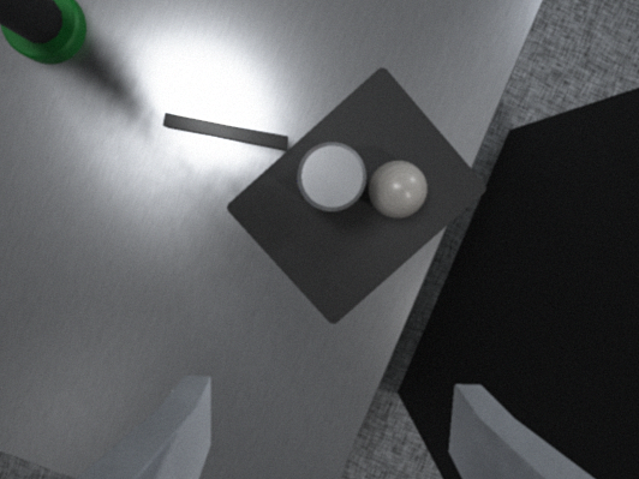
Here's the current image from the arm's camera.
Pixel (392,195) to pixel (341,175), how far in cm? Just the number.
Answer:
8.7
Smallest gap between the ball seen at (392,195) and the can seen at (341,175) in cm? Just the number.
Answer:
1.9
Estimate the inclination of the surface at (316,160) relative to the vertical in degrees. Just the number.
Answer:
89
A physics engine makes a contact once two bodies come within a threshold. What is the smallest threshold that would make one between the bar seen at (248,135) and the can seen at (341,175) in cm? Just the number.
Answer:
2.7
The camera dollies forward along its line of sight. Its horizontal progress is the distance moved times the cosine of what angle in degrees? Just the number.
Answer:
84
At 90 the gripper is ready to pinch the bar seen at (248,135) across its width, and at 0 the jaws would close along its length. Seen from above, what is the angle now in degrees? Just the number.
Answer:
9
